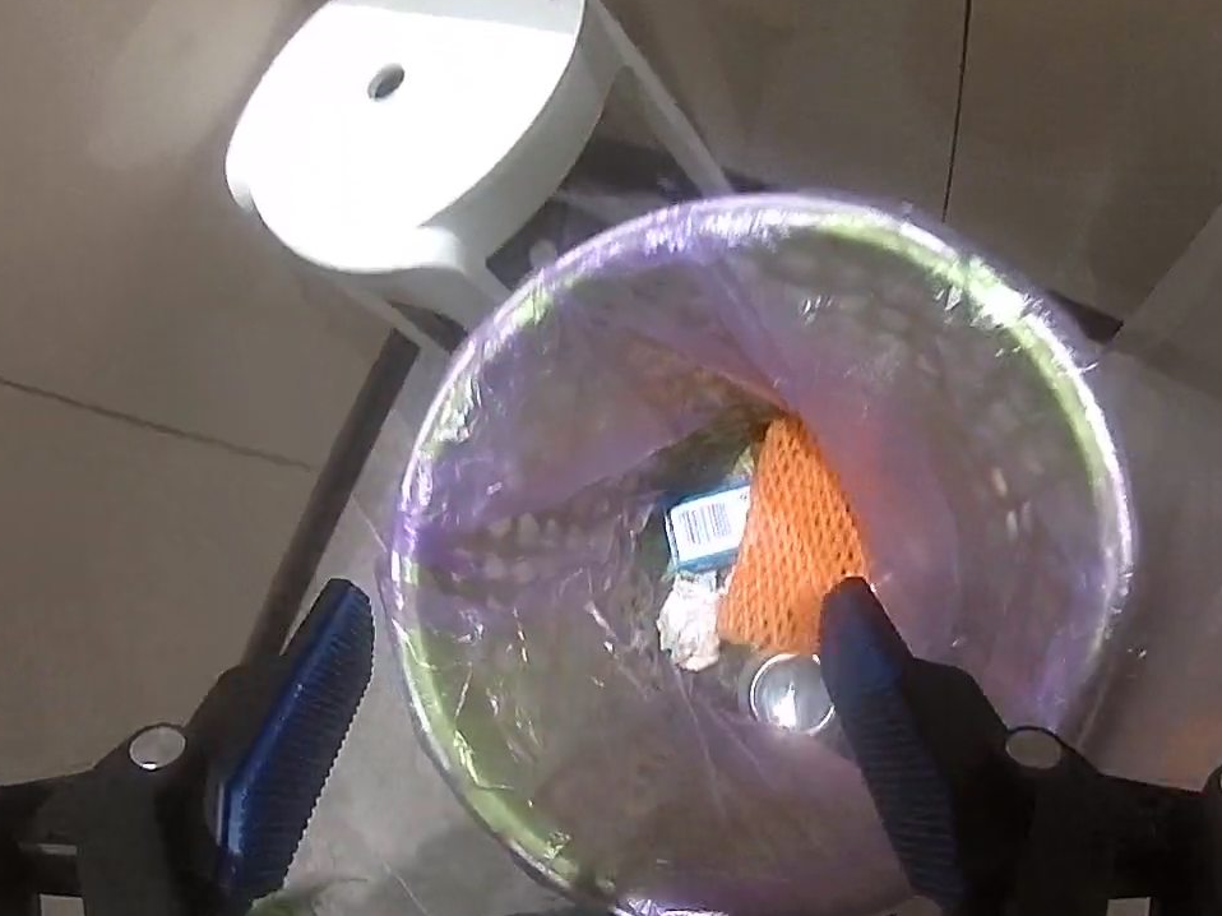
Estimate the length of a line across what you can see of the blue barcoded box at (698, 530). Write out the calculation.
Physical size ≈ 4.1 cm
Edge pixels: (666, 534), (744, 526)
Size in the image = sqrt((744 - 666)^2 + (534 - 526)^2) = 78 px
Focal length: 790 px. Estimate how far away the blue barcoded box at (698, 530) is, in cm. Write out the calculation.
Depth = focal length * physical size / size in the image = 790 * 4.1 / 78 = 41.5 cm
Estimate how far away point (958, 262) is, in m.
0.25
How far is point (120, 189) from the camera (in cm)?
52.8
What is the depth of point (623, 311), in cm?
31.0
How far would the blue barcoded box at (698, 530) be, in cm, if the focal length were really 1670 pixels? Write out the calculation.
Depth = focal length * physical size / size in the image = 1670 * 4.1 / 78 = 87.8 cm
